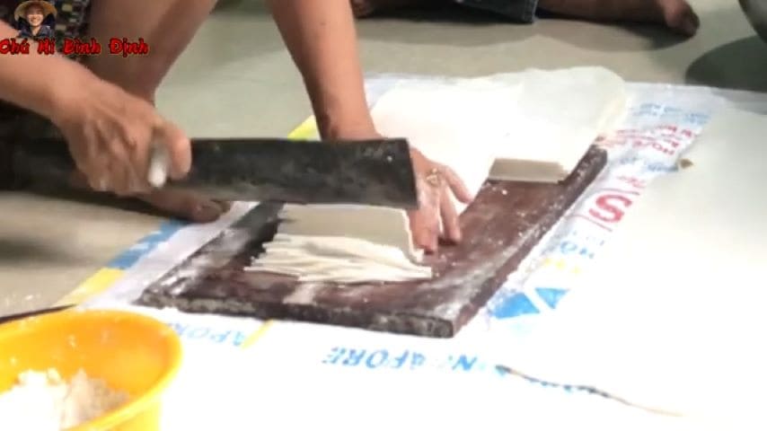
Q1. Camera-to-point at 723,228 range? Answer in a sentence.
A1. Measured from the camera, the point at 723,228 is 175 centimeters away.

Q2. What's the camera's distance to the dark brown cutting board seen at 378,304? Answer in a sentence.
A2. The dark brown cutting board seen at 378,304 is at a depth of 162 centimeters.

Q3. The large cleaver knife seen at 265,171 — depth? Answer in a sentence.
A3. From the viewpoint of this photo, the large cleaver knife seen at 265,171 is 165 centimeters away.

